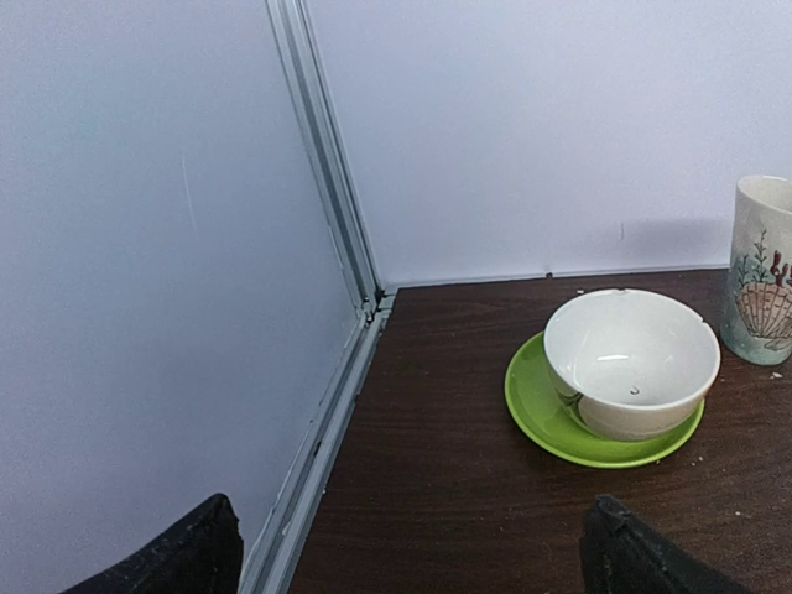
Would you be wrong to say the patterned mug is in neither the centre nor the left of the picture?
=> no
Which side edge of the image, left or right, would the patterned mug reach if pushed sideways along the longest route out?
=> left
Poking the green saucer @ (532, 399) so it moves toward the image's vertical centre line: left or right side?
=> right
